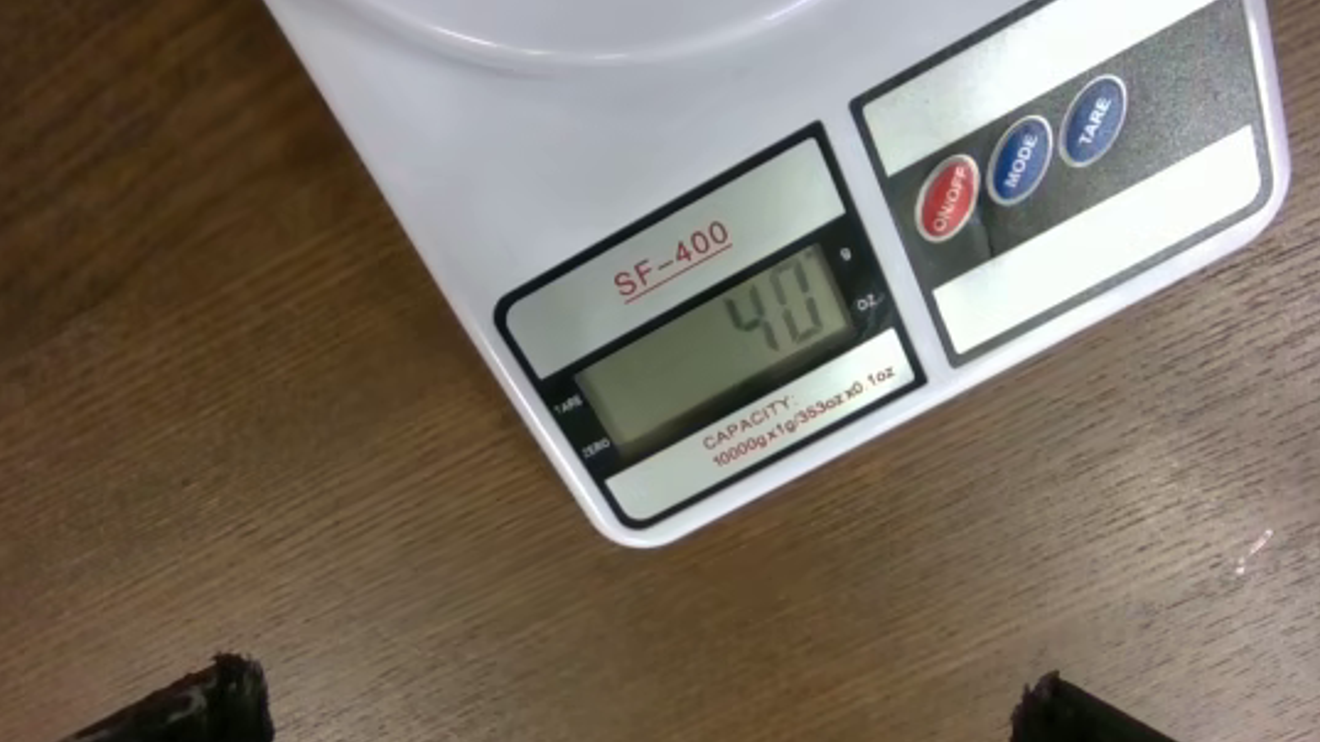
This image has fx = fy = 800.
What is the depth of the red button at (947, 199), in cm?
14.2
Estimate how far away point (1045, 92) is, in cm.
14.1
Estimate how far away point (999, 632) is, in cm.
19.6
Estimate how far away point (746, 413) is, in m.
0.16
